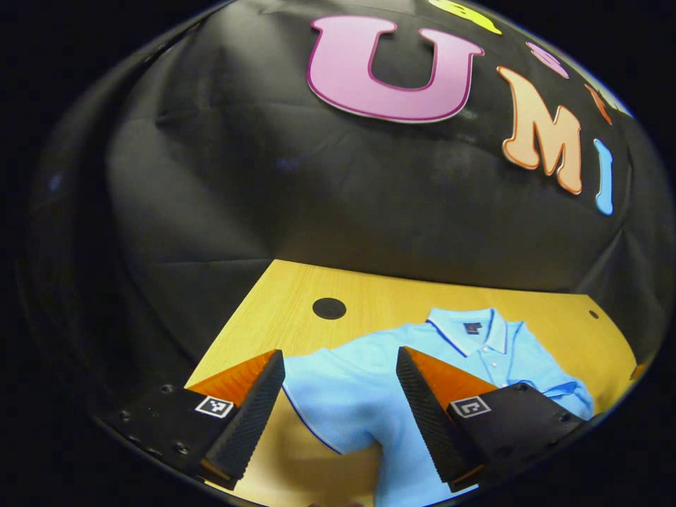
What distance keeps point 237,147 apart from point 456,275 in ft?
1.601

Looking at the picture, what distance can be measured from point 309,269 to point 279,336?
0.167 metres

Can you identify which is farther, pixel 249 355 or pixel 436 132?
pixel 436 132

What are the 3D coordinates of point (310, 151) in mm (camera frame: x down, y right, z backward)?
(-185, -44, -323)

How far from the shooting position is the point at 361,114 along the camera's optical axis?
291 millimetres

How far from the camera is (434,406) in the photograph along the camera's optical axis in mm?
71

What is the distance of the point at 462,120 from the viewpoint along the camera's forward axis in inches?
10.85

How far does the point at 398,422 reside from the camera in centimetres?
15.2

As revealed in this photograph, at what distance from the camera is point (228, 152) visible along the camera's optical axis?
1.021ft

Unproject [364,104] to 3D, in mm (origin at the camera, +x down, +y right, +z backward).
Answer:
(-267, 39, -281)

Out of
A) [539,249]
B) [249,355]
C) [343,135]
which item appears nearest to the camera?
[249,355]

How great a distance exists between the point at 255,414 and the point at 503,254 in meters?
0.499

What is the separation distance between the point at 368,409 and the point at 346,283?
0.228 metres

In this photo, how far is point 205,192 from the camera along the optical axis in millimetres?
330

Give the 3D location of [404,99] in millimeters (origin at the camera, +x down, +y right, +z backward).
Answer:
(-282, 104, -270)

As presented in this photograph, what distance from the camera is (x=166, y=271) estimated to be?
372mm

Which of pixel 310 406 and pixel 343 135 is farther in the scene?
pixel 343 135

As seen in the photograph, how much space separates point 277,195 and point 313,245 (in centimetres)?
11.7

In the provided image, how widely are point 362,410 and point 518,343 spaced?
27.2 cm

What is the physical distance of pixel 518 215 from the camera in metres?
0.342

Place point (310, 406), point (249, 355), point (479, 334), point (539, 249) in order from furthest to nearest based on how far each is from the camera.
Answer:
1. point (539, 249)
2. point (479, 334)
3. point (249, 355)
4. point (310, 406)

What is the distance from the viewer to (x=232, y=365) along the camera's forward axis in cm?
19.0

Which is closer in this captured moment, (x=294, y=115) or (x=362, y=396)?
(x=362, y=396)
